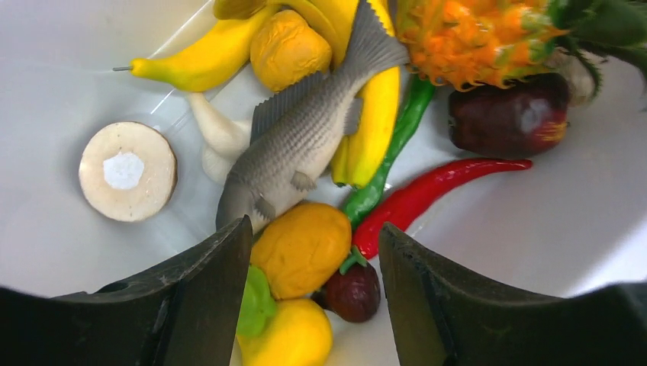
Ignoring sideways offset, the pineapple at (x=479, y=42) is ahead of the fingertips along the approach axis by 10.8 centimeters.
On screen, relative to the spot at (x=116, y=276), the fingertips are higher.
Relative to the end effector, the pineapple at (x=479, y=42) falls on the right.
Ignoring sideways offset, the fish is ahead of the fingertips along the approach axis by 10.6 centimeters.
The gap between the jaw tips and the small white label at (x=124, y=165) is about 18.5 centimeters.
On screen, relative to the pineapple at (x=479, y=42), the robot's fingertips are lower.
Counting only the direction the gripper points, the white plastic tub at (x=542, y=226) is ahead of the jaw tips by 3.5 centimeters.
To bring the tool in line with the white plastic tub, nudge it right.
